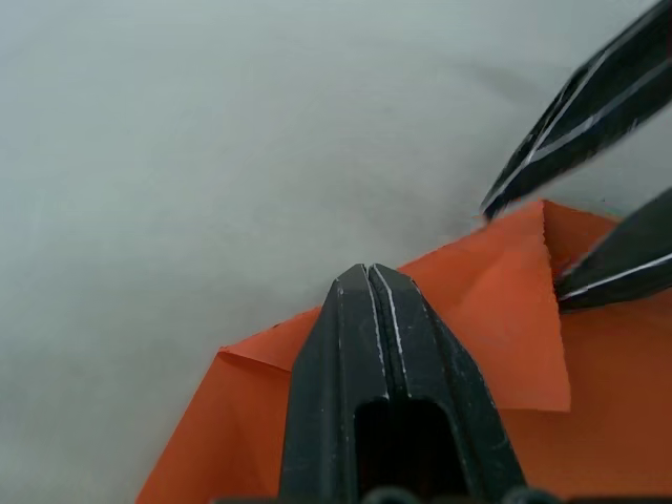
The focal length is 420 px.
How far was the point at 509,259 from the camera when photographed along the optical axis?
0.322ft

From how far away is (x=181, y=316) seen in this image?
10.1cm

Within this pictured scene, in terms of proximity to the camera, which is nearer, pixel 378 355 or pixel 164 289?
pixel 378 355

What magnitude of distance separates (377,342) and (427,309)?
0.01m

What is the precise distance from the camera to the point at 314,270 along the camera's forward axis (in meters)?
0.11

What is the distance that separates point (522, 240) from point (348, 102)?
7.2 cm

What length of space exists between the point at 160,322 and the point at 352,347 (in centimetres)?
5.7

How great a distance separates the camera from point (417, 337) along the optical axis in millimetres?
66

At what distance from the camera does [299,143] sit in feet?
0.42

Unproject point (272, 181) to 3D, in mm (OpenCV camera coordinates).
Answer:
(-19, -21, 122)

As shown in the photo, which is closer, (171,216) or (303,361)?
(303,361)

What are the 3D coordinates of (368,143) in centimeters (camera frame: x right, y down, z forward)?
(1.0, -3.4, 13.0)

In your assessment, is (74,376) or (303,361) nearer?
(303,361)

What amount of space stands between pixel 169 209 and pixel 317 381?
7.7 cm

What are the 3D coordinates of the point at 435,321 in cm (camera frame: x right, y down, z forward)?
(1.7, 1.2, 7.0)

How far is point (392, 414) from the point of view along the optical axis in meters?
0.06

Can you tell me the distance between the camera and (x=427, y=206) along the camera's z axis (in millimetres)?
119

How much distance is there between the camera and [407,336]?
6.6cm

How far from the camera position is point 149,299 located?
0.10 m

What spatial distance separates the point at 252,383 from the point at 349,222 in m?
0.05

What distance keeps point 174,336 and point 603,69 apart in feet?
0.38
